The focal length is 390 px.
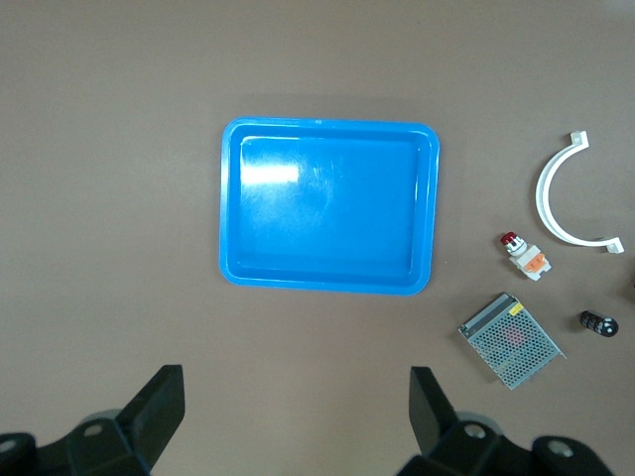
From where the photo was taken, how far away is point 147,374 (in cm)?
67.1

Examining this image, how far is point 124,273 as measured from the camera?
0.654 meters

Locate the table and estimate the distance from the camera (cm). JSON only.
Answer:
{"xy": [296, 407], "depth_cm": 66.4}

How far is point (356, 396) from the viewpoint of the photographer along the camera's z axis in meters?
0.656

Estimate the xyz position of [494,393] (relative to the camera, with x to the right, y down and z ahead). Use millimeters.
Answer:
(293, 255, 644)

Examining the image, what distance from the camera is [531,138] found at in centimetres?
60.0

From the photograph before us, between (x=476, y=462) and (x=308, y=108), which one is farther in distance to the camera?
(x=308, y=108)

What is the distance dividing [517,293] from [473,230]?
0.416 feet

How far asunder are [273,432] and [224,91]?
1.915 feet

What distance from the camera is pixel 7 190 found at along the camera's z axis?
2.131 ft

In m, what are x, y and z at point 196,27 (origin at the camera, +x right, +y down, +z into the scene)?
(-0.197, -0.343, 0.609)

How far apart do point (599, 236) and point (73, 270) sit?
876 millimetres

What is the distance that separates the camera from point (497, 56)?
1.938 ft

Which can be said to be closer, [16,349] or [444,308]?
[444,308]

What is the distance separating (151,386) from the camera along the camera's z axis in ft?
0.428

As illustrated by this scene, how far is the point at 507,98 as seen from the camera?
0.596 metres

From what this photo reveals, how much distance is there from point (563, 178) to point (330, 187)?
36.8 centimetres

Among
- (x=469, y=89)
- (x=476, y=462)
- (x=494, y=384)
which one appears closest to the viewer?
(x=476, y=462)
